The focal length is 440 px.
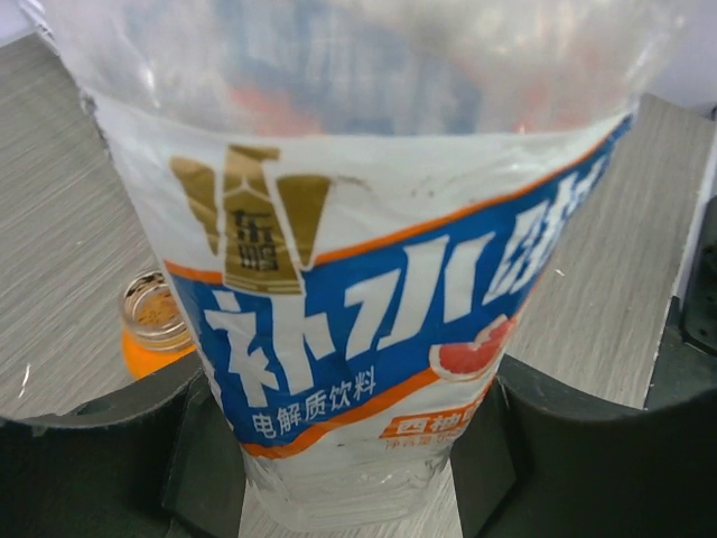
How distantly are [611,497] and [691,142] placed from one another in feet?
2.023

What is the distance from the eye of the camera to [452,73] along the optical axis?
48 millimetres

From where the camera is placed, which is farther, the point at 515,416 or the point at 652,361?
the point at 652,361

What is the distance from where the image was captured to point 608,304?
1.241ft

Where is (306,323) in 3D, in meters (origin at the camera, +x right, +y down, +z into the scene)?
(-0.007, 0.007, 0.060)

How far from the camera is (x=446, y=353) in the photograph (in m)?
0.068

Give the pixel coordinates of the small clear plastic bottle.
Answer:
[359, 280]

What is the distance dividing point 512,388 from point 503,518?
0.026 m

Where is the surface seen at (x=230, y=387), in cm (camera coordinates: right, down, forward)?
(-2.2, 1.9, 7.3)

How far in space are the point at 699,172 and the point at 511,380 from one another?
0.551 meters

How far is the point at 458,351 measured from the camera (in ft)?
0.223

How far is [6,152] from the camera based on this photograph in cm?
38.6

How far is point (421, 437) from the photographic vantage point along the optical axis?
3.42 inches

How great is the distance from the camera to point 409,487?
10.7cm

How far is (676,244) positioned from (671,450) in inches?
18.64

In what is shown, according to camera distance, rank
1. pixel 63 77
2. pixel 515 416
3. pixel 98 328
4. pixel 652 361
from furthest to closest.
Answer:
pixel 63 77
pixel 652 361
pixel 98 328
pixel 515 416

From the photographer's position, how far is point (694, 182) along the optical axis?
1.574 feet

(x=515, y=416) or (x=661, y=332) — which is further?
(x=661, y=332)
